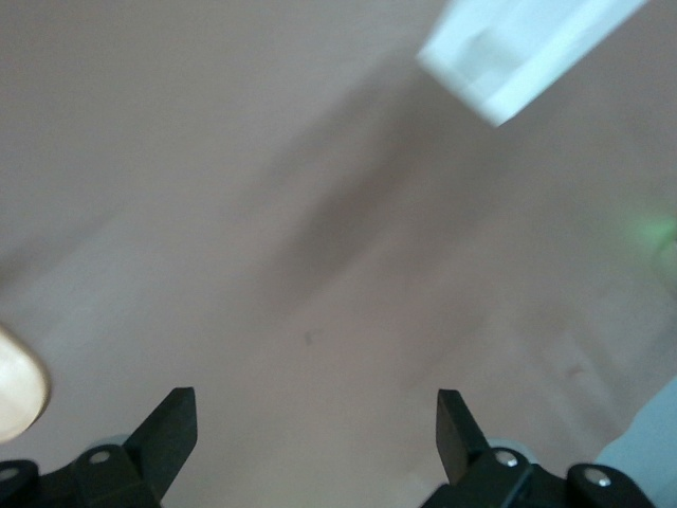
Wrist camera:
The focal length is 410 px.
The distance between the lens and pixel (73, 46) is 504 mm.
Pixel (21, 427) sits 539 mm from the camera.
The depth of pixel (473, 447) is 115 mm.
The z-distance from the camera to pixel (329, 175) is 576 mm.
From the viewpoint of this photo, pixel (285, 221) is 573 mm away.
